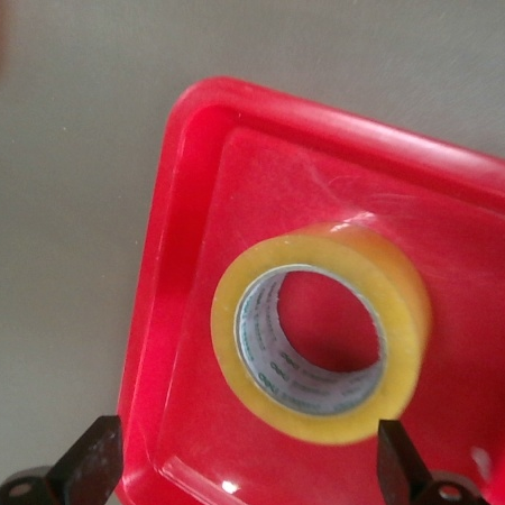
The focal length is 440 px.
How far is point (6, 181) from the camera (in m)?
0.357
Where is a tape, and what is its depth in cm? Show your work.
Pixel: (318, 404)
Opposite edges: (292, 436), (343, 223)
Size in pixels = sqrt((343 - 292)^2 + (436 - 223)^2) = 219 px
Actual size ≈ 11.9 cm
Depth = focal length * actual size / size in pixels = 440 * 11.9 / 219 = 23.9 cm
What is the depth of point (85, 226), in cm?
33.1
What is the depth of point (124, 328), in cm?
33.9
